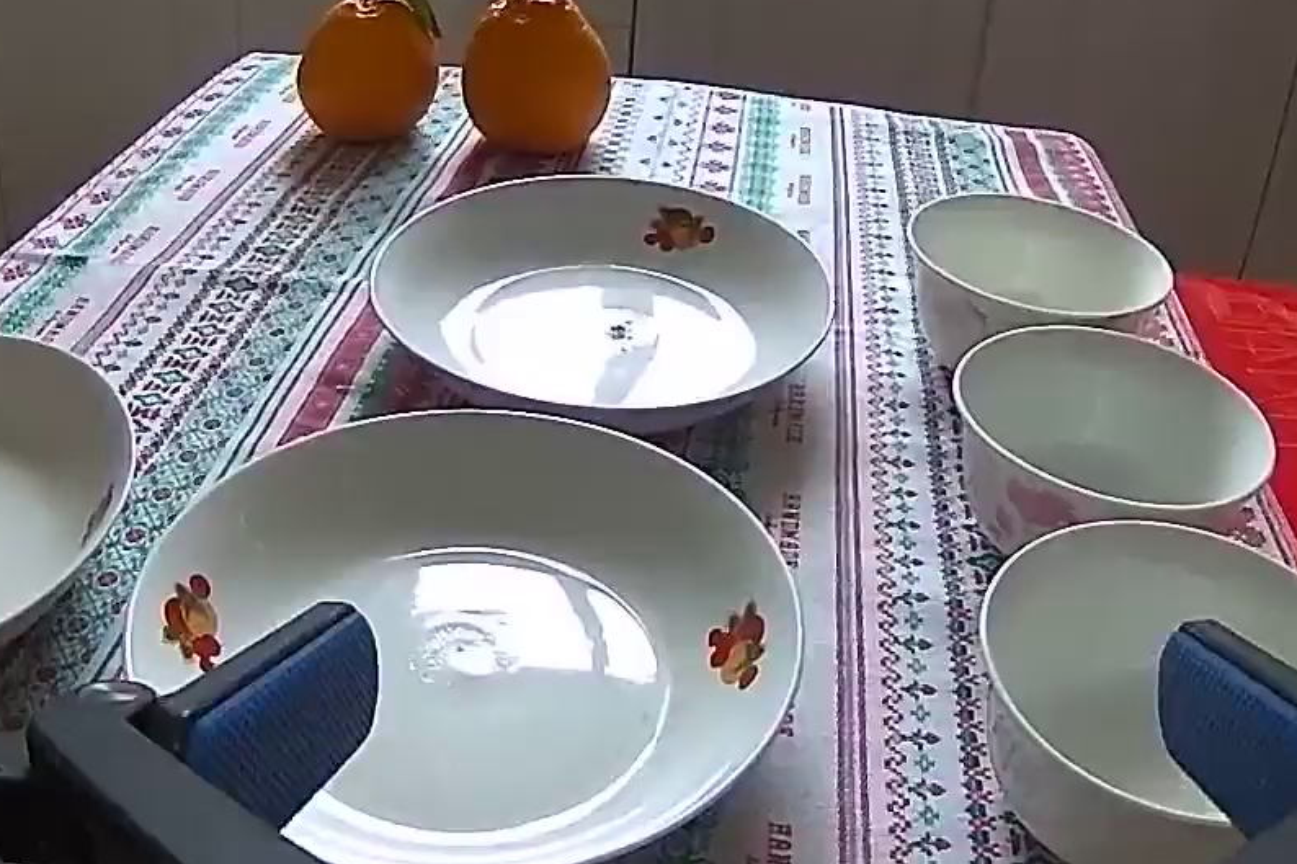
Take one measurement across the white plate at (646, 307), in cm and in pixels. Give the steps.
Actual size ≈ 18.2 cm
Opposite edges: (381, 249), (818, 344)
Size in the image = √((818 - 381)² + (344 - 249)²) = 447 px
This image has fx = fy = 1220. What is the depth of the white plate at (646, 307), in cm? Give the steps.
Depth = focal length · actual size / size in the image = 1220 · 18.2 / 447 = 49.7 cm
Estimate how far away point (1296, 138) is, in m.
1.317
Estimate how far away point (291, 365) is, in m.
0.454
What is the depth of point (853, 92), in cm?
133.7
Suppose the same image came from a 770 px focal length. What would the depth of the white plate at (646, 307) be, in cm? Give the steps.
Depth = focal length · actual size / size in the image = 770 · 18.2 / 447 = 31.4 cm
